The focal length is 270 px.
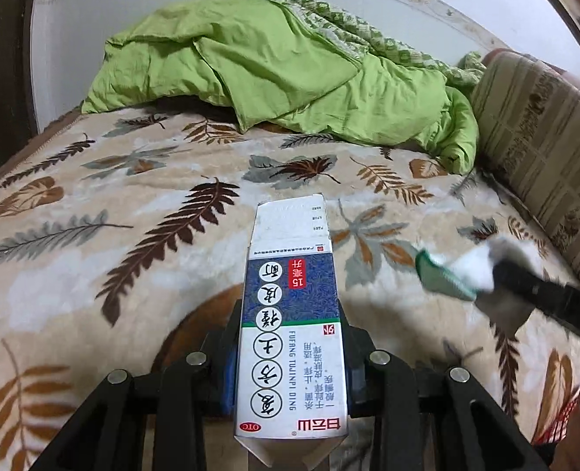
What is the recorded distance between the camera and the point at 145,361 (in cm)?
15.2

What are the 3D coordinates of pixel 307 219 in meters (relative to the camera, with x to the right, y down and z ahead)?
(0.008, -0.007, 0.118)

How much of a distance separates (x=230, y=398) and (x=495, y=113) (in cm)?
85.6

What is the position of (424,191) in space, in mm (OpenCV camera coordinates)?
(250, -82, 454)

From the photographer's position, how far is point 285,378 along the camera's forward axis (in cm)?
7.3

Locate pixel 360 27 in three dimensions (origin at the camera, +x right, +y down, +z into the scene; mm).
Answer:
(215, -632, 614)

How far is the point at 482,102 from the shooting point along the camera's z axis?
0.566 m

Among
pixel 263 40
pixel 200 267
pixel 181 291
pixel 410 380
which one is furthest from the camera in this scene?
pixel 263 40

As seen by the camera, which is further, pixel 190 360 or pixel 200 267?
pixel 200 267

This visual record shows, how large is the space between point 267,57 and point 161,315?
51.7cm

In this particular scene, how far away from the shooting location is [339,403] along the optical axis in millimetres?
65

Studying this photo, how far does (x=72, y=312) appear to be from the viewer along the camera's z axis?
0.525 ft

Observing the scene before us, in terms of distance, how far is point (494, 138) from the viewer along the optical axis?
570mm

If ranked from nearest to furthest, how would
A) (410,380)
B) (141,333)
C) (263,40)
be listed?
(410,380), (141,333), (263,40)

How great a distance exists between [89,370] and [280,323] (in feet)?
0.524

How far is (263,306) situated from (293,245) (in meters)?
0.029

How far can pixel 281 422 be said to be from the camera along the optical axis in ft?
0.208

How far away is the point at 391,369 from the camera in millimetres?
70

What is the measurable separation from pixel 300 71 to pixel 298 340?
0.576 m

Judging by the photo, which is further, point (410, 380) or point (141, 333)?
point (141, 333)

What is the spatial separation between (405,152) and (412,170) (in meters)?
0.144

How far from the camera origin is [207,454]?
11.5 cm

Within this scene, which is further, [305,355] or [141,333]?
[141,333]
